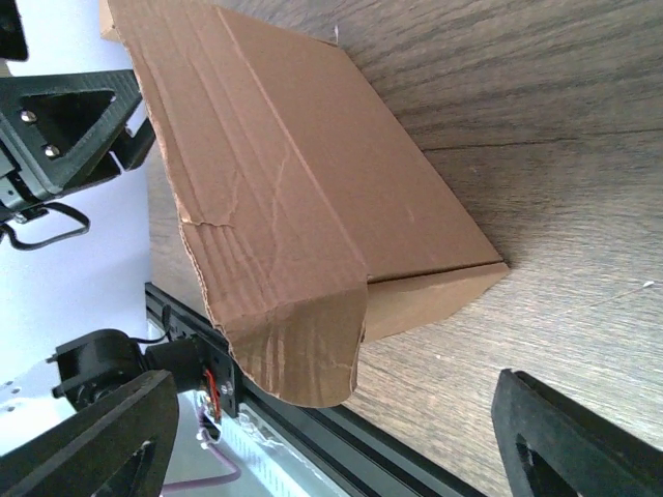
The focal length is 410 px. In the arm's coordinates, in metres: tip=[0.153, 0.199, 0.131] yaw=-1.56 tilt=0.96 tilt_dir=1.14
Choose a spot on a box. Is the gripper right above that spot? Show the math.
Box: at (327, 240)
Where the gripper would land: (565, 316)
Error right in the image ≈ -0.036 m
Error up in the image ≈ 0.033 m
Image right, in the arm's axes = (cos(yaw), sin(yaw)) = (cos(-1.56), sin(-1.56)) = (0.011, -1.000)
Image up, in the arm's axes = (-sin(yaw), cos(yaw)) = (1.000, 0.011)
Move = error right * image right + error up * image up = -0.036 * (0.011, -1.000) + 0.033 * (1.000, 0.011) = (0.033, 0.036) m
Target = tip + move = (0.153, 0.199) + (0.033, 0.036) = (0.186, 0.235) m
Length of the move = sqrt(0.033^2 + 0.036^2) = 0.049 m
Lined up (within 0.02 m)? 0.049 >= 0.02, so no
